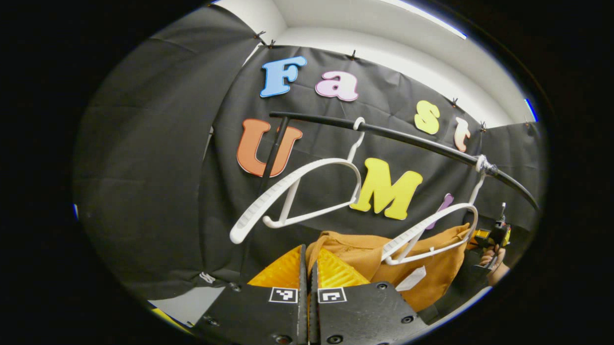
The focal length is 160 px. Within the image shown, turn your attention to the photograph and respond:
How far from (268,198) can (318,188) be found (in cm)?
58.5

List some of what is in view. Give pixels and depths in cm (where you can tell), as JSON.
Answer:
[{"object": "mustard-brown fabric garment", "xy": [437, 263]}, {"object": "white plastic hanger", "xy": [430, 233]}, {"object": "black metal rail", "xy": [388, 134], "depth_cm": 21.4}, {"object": "black cloth wall", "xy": [157, 159]}]

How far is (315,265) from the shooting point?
0.098 meters

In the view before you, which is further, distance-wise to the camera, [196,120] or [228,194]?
[228,194]

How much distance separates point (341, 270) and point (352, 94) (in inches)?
32.03

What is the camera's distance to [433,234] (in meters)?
0.660

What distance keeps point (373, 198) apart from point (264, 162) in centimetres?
53.8

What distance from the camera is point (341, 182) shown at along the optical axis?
67.8 cm

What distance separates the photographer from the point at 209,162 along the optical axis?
0.716 m

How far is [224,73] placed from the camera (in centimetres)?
58.2

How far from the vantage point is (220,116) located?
68.3 cm

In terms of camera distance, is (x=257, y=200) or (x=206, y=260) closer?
(x=257, y=200)

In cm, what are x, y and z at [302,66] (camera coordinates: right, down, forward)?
(-3.0, -66.3, 69.0)

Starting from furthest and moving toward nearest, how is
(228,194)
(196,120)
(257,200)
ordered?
(228,194), (196,120), (257,200)

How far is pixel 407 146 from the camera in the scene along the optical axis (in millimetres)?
644

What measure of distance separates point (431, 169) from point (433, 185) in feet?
0.312

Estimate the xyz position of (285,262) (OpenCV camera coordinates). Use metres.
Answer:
(-0.017, 0.078, 0.102)

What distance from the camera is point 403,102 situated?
649 mm
